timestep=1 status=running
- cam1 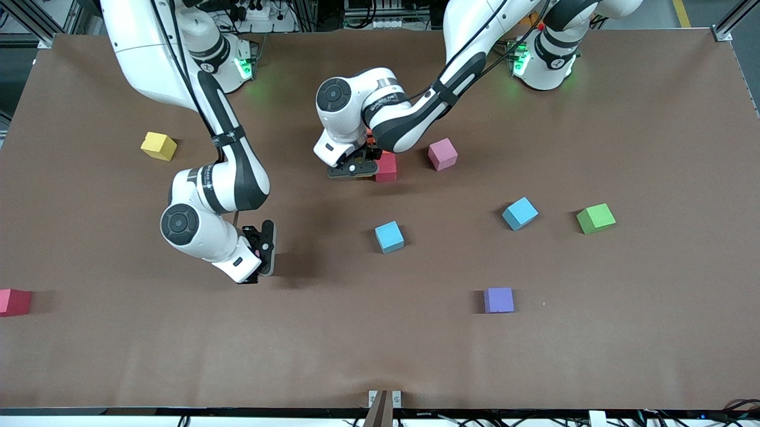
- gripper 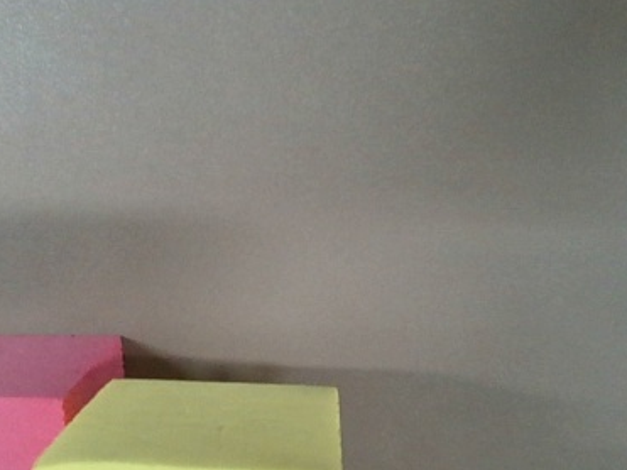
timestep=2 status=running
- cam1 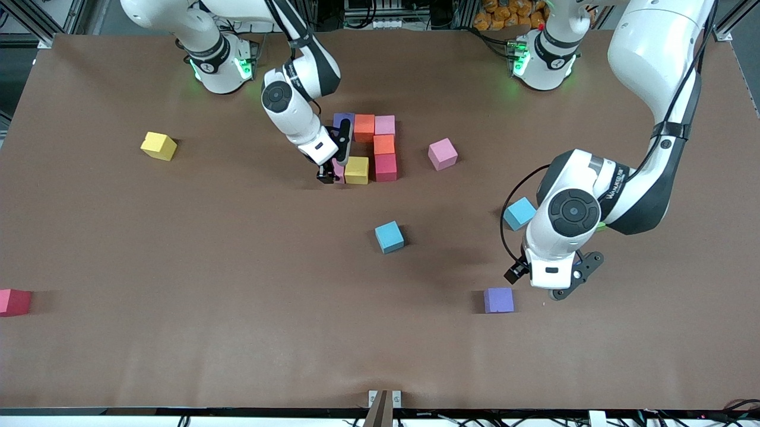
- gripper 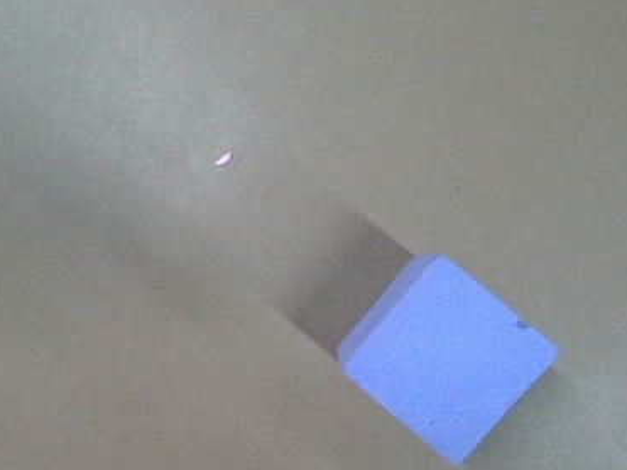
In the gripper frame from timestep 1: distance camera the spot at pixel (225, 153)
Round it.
22 cm
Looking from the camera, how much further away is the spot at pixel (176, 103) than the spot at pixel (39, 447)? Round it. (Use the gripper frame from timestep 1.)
5 cm
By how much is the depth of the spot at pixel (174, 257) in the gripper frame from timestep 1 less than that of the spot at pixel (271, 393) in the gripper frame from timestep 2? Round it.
9 cm
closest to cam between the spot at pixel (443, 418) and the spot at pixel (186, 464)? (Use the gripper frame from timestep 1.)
the spot at pixel (186, 464)
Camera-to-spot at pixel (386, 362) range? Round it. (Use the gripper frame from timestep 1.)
23 cm
